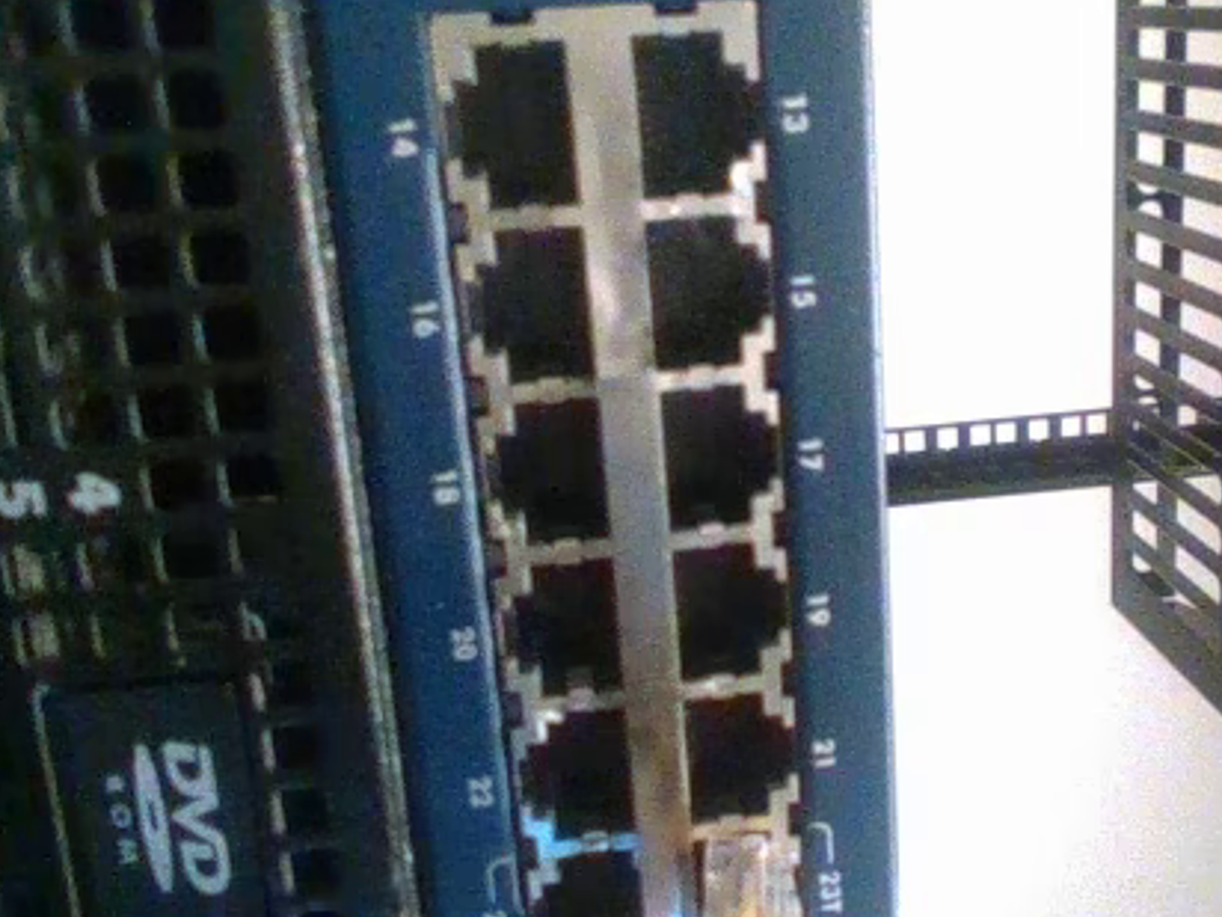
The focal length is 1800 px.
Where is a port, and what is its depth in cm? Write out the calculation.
Pixel: (722, 446)
Edges: (715, 387), (726, 523)
Span in pixels = √((726 - 715)² + (523 - 387)²) = 136 px
Actual span ≈ 1.2 cm
Depth = focal length · actual span / span in pixels = 1800 · 1.2 / 136 = 15.9 cm
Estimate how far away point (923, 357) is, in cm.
204.6
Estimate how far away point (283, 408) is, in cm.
13.8
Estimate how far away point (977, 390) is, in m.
2.064
